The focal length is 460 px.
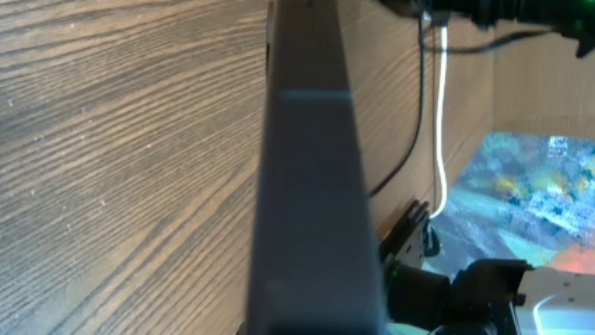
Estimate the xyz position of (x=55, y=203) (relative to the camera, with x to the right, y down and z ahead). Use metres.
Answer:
(-0.122, 0.018, 0.222)

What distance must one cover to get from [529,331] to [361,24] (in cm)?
32.1

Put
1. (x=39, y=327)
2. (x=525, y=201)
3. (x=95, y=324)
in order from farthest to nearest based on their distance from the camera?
(x=525, y=201)
(x=95, y=324)
(x=39, y=327)

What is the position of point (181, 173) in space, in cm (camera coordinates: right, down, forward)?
(-7.4, 0.4, 28.7)

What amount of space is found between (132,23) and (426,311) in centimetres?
37.6

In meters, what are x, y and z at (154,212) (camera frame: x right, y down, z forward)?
(-0.087, 0.027, 0.273)

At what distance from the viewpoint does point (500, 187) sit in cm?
99.3

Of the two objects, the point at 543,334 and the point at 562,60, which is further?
the point at 562,60

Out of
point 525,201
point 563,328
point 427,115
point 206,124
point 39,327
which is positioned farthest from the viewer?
point 525,201

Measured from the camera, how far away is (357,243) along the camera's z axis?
60 millimetres

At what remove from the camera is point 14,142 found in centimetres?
20.3

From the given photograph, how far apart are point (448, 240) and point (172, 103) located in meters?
0.961

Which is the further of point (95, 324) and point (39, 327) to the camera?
point (95, 324)

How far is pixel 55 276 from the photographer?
22.6cm

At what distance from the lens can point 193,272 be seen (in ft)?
1.004

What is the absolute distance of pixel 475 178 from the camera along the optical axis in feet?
3.311

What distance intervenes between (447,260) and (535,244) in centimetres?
20.8

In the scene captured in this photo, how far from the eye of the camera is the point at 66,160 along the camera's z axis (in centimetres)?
22.4

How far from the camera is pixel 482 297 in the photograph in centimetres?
42.2

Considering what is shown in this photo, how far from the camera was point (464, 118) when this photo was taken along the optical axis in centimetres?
76.5

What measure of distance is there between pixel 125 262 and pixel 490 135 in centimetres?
86.2

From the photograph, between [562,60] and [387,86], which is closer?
[387,86]

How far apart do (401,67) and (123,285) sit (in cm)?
40.2
